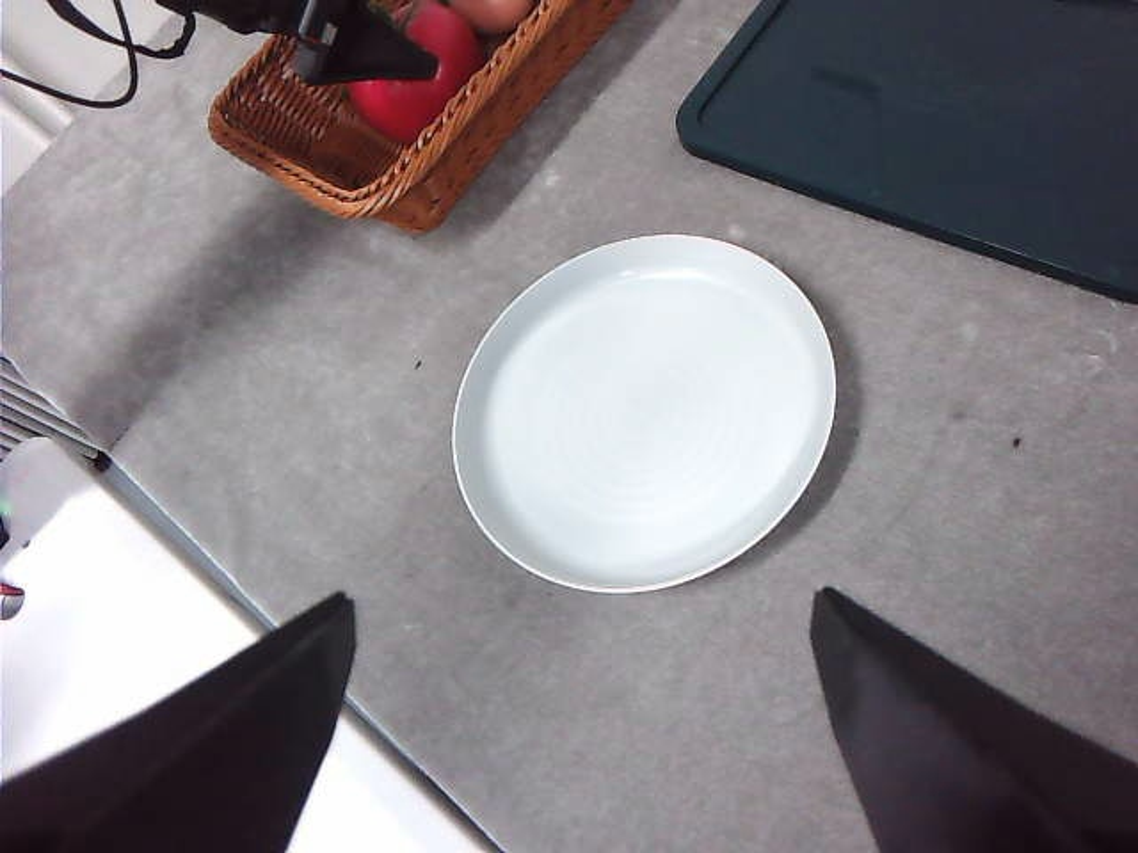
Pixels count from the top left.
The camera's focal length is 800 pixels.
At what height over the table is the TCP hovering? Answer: I'd estimate 22.5 cm.
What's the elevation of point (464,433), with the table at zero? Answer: It's 1.6 cm up.
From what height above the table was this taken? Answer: The camera is at 34.2 cm.
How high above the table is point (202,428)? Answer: Its height is 0.0 cm.
